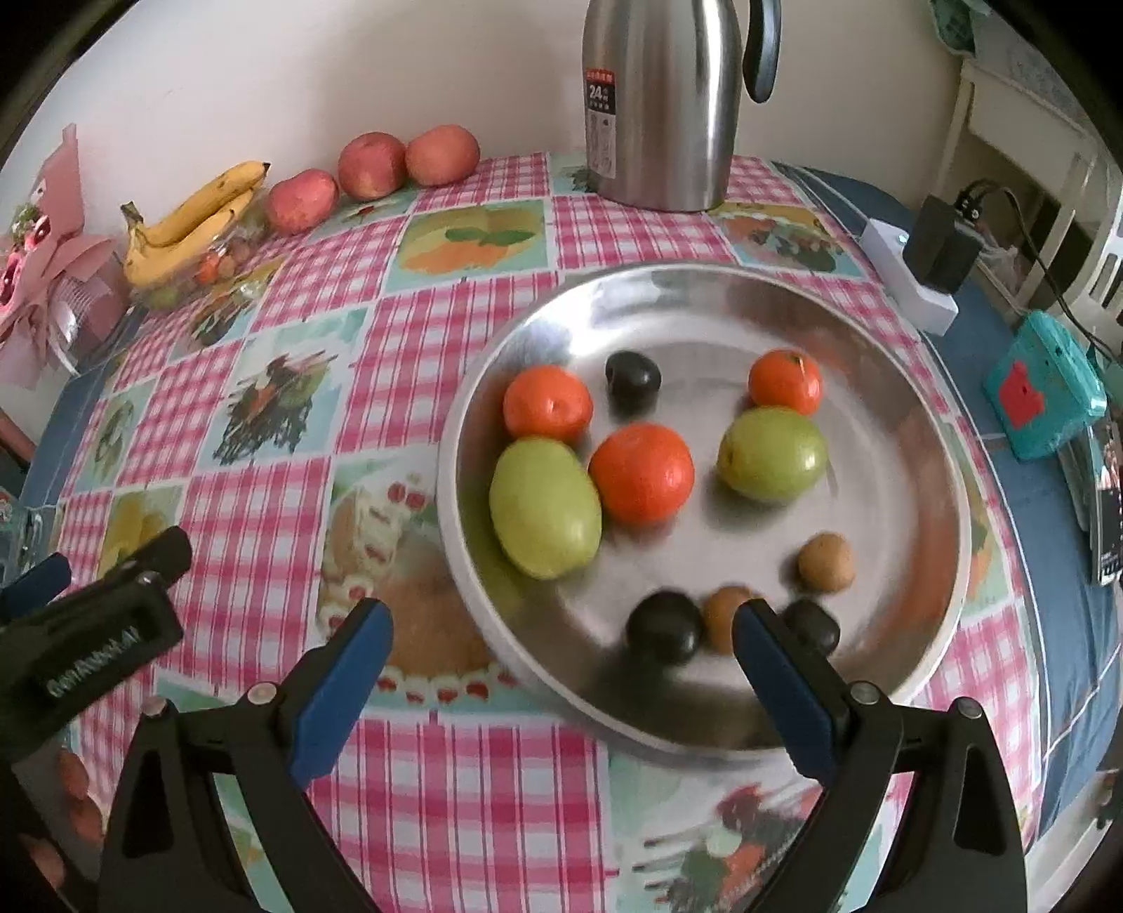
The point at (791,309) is 0.9 in above the table.
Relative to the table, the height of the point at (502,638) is 1.3 in.
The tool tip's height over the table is 1.3 in.
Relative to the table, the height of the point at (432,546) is 0.0 in.
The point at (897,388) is 1.0 in above the table.
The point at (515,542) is 1.1 in above the table.
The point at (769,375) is 1.0 in above the table.
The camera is 6.5 in above the table.
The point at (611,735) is 1.3 in above the table.
